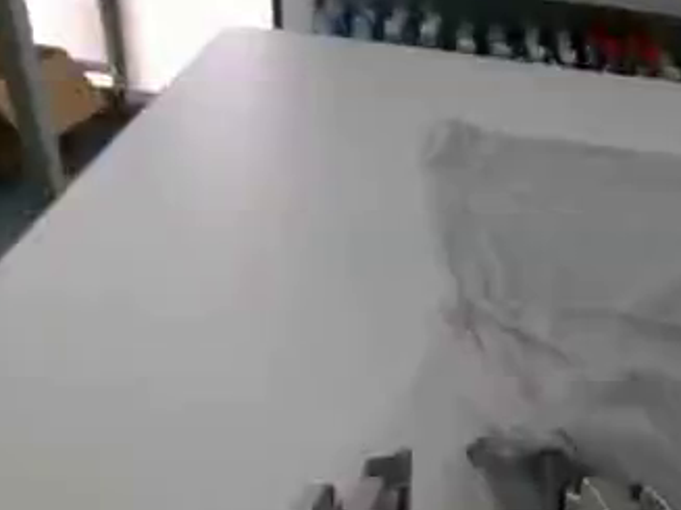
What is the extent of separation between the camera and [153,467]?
0.880 feet

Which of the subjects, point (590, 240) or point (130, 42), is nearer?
point (590, 240)

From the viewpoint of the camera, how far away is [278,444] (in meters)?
0.277

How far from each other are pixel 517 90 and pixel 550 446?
0.429 metres

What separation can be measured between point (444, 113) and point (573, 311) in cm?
26.4

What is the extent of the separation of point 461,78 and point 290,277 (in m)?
0.343

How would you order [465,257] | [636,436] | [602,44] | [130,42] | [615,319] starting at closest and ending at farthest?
[636,436] < [615,319] < [465,257] < [602,44] < [130,42]

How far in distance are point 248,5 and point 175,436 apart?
1964 millimetres

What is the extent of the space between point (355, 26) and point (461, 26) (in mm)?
230

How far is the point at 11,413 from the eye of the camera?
0.290m

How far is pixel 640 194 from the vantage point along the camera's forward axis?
0.467 meters

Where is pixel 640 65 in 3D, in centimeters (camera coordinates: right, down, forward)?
(61.9, -39.2, 137.1)

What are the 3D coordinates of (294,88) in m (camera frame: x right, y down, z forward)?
(-0.035, -0.137, 0.591)

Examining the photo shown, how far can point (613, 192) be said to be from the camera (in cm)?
46.8

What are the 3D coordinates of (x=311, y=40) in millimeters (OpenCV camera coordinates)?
(-25, -207, 692)

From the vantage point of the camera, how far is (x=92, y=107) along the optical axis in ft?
6.962

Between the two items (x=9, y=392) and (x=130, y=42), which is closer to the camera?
(x=9, y=392)

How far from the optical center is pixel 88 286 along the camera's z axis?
36.0 cm

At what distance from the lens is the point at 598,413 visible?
10.92 inches

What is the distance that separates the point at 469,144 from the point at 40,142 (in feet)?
3.040

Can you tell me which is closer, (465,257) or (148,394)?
(148,394)

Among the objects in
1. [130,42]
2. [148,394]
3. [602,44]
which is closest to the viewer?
[148,394]

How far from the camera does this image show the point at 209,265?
378 mm
